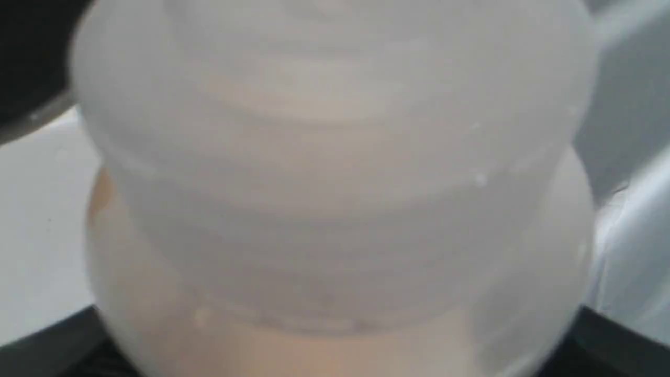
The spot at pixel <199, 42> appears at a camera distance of 32.8 cm.
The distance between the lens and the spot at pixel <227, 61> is 32.5 cm.
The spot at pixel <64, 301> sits 23.2 cm from the camera.
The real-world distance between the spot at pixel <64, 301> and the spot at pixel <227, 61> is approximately 17.9 cm.
